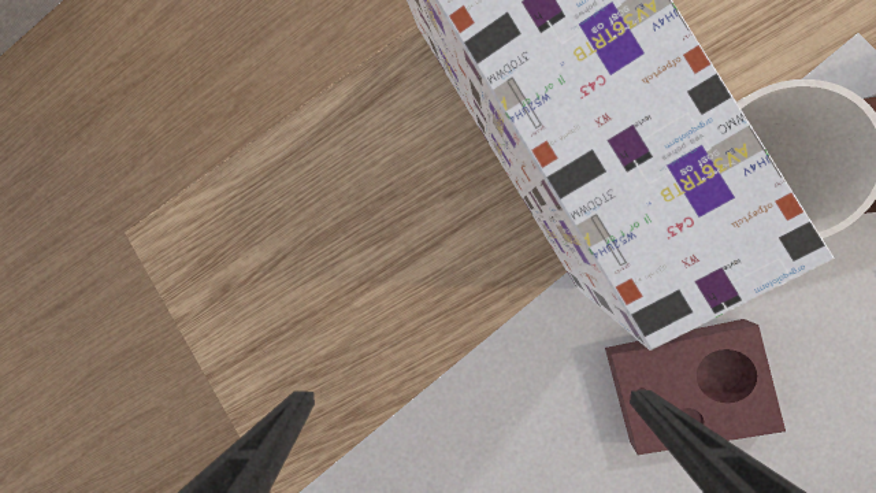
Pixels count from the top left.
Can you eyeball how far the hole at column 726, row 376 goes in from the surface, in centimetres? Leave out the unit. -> 1.5
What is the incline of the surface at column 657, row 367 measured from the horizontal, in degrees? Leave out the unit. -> 0
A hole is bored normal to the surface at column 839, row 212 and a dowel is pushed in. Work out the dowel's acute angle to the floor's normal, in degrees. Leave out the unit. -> 88
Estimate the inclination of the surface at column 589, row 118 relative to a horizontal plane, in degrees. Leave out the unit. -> 0
